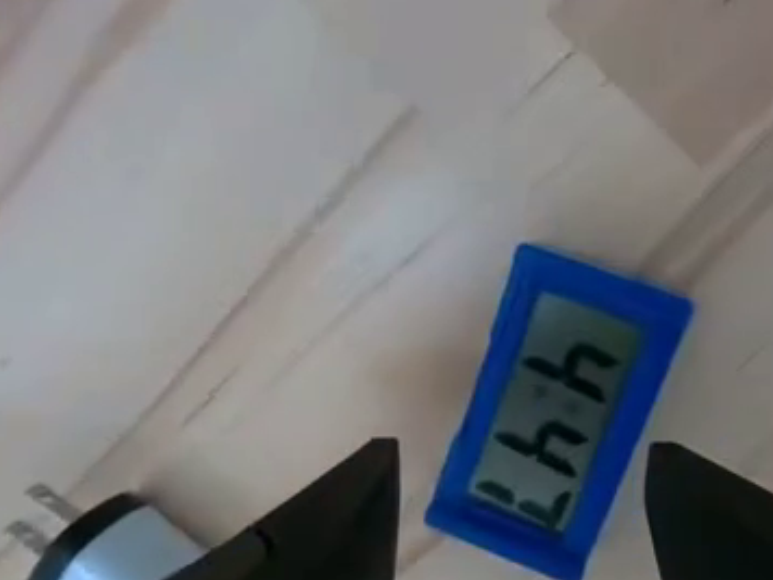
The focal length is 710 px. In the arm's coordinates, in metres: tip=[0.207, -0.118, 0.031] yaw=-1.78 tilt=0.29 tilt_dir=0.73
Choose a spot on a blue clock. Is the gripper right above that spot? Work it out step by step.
Blue clock: pixel (556, 413)
Going straight down, the gripper lands at: (551, 415)
Gap right in the image ≈ 0.001 m
Gap up in the image ≈ 0.000 m
Image right, in the arm's axes = (cos(yaw), sin(yaw)) = (cos(-1.78), sin(-1.78)) = (-0.208, -0.978)
Image up, in the arm's axes = (-sin(yaw), cos(yaw)) = (0.978, -0.208)
Move = gap right × image right + gap up × image up = 0.001 × (-0.208, -0.978) + 0.000 × (0.978, -0.208) = (0.000, -0.001) m
New position = tip + move = (0.207, -0.118) + (0.000, -0.001) = (0.207, -0.119) m
Length of the move = √(0.000² + (-0.001)²) = 0.001 m
Lined up (within 0.02 m)? 0.001 < 0.02, so yes
